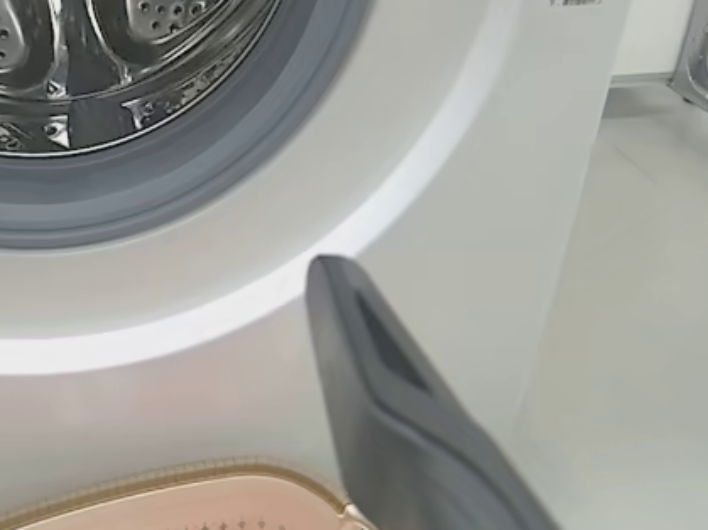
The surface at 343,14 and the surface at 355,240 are 12.7 centimeters apart.
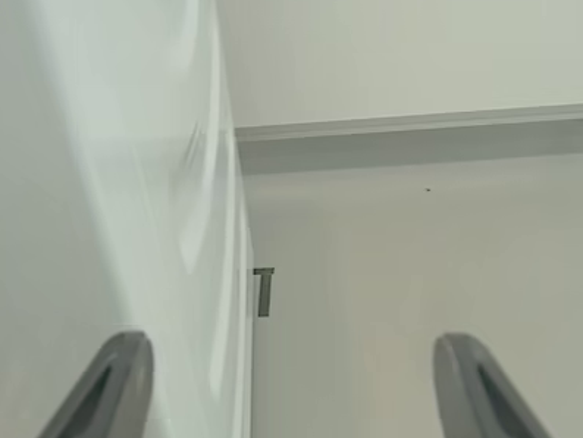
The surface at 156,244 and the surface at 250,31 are 56.8 centimeters apart.
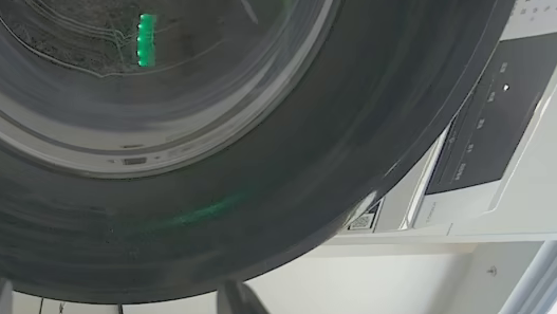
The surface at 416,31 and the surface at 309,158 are 10.1 centimeters apart.
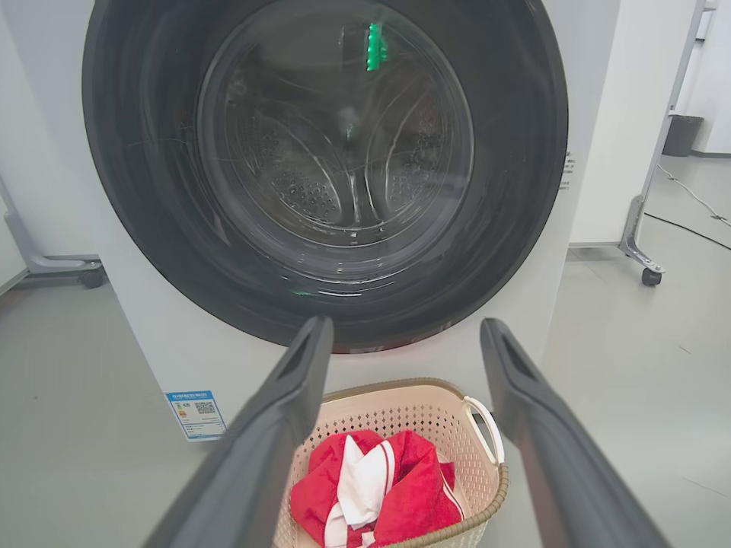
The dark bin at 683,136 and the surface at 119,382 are 362.5 centimeters apart.
